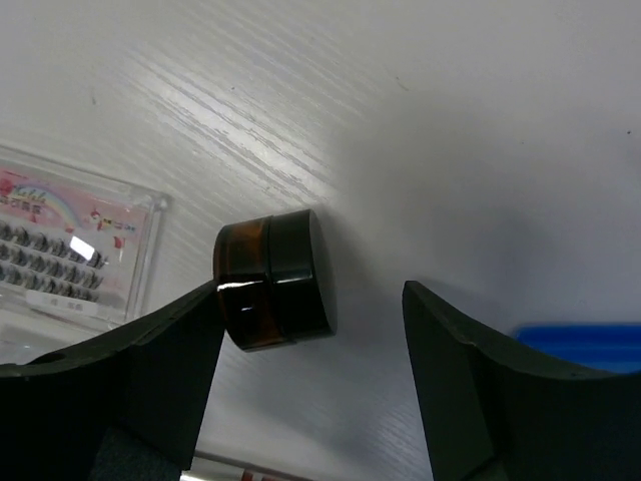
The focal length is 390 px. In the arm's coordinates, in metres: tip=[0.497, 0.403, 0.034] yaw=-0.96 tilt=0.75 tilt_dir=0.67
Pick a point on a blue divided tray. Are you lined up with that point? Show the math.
Blue divided tray: pixel (608, 348)
Spot straight below the gripper: (313, 288)
Offset right in the image ~ 0.110 m
Offset up in the image ~ -0.022 m
Image right, in the arm's axes = (cos(yaw), sin(yaw)) = (cos(-0.96), sin(-0.96)) = (0.574, -0.819)
Image up, in the arm's axes = (-sin(yaw), cos(yaw)) = (0.819, 0.574)
Move = offset right * image right + offset up * image up = 0.110 * (0.574, -0.819) + (-0.022) * (0.819, 0.574) = (0.045, -0.103) m
Target = tip + move = (0.497, 0.403) + (0.045, -0.103) = (0.542, 0.300) m
Length of the move = sqrt(0.045**2 + (-0.103)**2) = 0.112 m
Lined up (within 0.02 m)? 0.112 >= 0.02, so no
